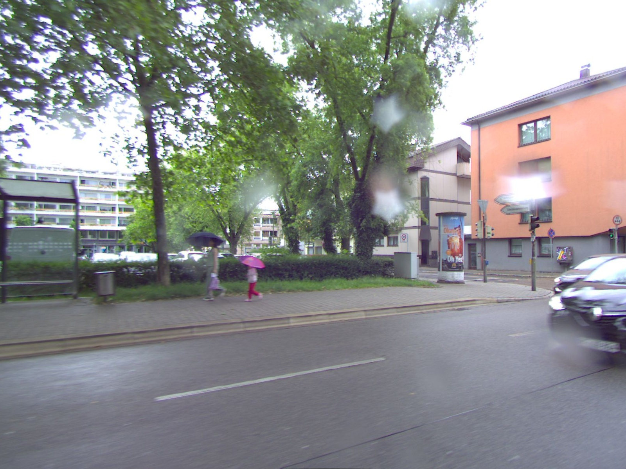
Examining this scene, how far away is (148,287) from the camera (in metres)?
10.9

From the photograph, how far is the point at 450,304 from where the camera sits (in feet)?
34.3

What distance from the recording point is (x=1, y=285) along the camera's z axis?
32.3 ft

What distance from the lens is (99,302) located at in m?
9.29

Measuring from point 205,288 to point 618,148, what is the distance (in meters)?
25.6

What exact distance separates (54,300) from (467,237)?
29.8 meters

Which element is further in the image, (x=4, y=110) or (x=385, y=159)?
(x=385, y=159)

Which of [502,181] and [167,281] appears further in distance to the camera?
[502,181]

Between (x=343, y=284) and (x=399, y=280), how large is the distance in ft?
8.28

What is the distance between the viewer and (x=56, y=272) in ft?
39.6

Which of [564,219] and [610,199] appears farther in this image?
[564,219]

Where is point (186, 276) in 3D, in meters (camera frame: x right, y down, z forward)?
(-4.57, 1.48, 14.19)

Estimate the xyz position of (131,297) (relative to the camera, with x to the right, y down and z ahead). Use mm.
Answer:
(-4607, 1535, 10014)

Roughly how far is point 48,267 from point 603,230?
88.4 feet

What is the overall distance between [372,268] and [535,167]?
1764cm

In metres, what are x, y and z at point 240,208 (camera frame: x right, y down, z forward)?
(-8.46, -2.91, 45.39)

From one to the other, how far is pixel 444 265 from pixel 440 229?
5.38 feet

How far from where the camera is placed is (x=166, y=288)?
10.7m

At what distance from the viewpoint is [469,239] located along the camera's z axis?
32136 mm

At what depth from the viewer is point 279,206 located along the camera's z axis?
30.0 m

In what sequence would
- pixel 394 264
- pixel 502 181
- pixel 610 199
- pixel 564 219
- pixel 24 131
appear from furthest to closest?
1. pixel 502 181
2. pixel 564 219
3. pixel 610 199
4. pixel 394 264
5. pixel 24 131

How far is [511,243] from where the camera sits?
2906 cm

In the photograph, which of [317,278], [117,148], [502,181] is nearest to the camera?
[117,148]
